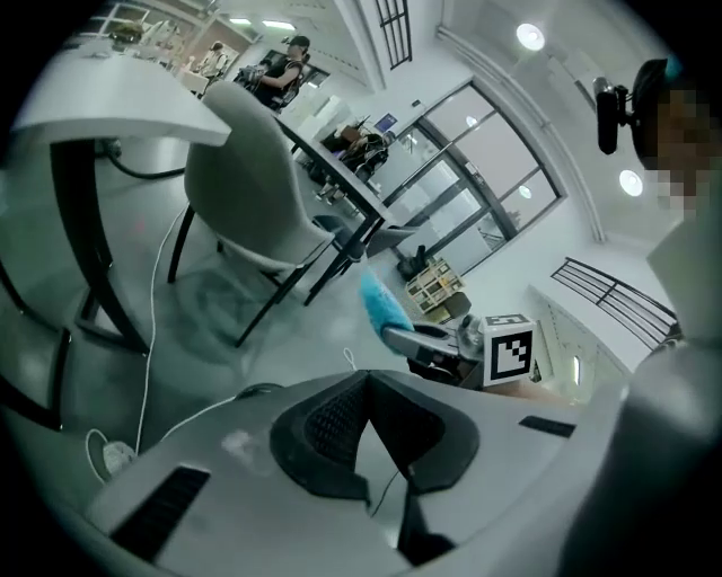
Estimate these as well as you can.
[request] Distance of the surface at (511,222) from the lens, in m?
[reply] 3.09 metres
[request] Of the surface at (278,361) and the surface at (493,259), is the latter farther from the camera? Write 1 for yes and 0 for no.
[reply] 1
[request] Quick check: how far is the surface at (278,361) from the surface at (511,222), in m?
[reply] 4.82 metres
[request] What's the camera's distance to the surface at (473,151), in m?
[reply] 2.76 metres
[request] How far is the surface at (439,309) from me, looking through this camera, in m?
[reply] 3.15 metres
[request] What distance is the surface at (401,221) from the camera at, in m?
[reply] 3.76 metres
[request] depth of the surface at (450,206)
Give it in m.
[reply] 3.38 metres
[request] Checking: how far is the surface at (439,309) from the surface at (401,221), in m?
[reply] 2.13 metres
